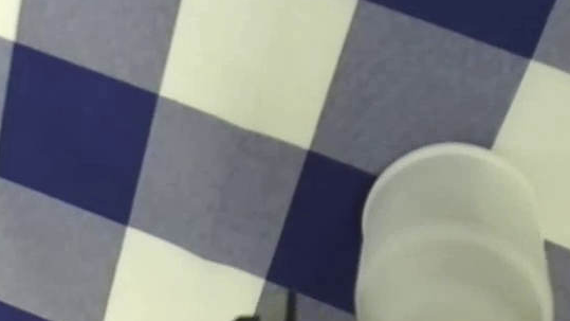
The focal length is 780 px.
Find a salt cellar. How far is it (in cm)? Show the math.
Location: (454, 285)
Endpoints: (355, 279), (549, 279)
Size in pixels = 549 - 355 = 194 px
Actual size ≈ 3.7 cm
Depth = focal length * actual size / size in pixels = 780 * 3.7 / 194 = 14.9 cm
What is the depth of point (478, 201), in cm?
16.7
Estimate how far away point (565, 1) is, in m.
0.177
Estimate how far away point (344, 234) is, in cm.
21.0
